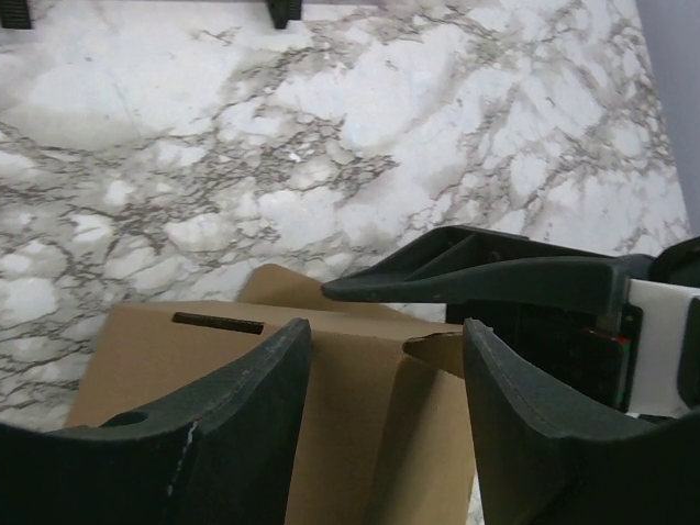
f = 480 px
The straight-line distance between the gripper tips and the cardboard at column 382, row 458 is 38 millimetres.
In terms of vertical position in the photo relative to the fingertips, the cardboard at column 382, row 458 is further down.
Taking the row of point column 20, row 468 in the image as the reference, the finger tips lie above it.
